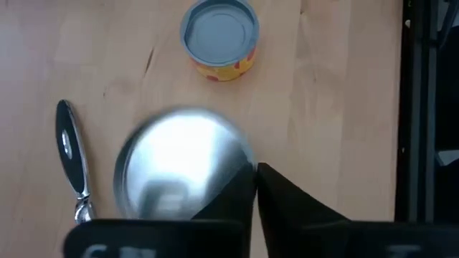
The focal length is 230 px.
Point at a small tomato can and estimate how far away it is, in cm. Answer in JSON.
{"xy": [220, 26], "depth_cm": 19.2}
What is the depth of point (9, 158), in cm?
21.2
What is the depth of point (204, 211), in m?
0.063
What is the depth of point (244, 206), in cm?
6.5
